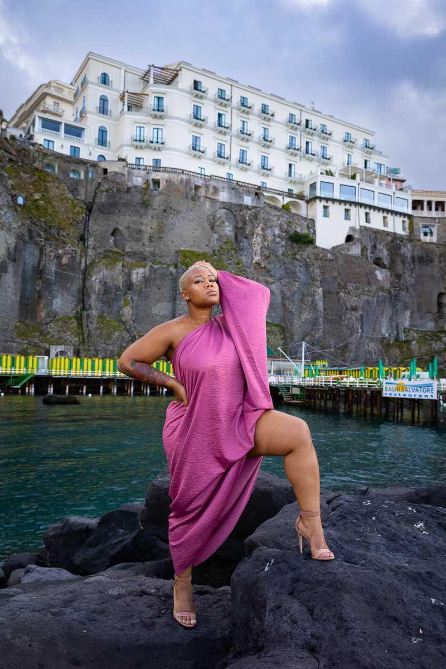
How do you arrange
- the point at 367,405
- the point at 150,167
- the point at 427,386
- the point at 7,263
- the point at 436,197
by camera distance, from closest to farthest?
the point at 427,386 → the point at 367,405 → the point at 7,263 → the point at 150,167 → the point at 436,197

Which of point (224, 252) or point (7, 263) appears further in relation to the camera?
point (224, 252)

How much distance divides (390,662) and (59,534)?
5.77m

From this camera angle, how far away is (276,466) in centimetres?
1493

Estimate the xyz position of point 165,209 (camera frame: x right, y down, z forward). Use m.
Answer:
(-6.14, -13.38, 54.72)

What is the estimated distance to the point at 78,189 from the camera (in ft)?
175

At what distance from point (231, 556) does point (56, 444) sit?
1294 centimetres

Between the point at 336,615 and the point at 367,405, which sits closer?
the point at 336,615

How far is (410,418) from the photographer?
31.4 meters

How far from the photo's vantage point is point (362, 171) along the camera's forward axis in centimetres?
6875

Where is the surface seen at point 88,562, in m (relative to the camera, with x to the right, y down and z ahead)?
(-1.65, 2.80, 6.24)

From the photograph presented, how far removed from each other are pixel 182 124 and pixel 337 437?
46676mm

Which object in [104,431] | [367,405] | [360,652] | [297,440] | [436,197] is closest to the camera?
[360,652]

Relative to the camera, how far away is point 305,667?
2158 mm

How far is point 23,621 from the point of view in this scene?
9.06ft

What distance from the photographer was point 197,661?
2.87 meters

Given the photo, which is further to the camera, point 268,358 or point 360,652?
point 268,358

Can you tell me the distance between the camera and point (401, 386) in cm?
3033

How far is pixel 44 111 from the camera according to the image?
197 feet

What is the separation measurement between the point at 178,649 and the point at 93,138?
2358 inches

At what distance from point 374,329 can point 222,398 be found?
196 feet

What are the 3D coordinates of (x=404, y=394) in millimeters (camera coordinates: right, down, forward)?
(10622, 3541, 29828)

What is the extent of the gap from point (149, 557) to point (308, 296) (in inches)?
2091
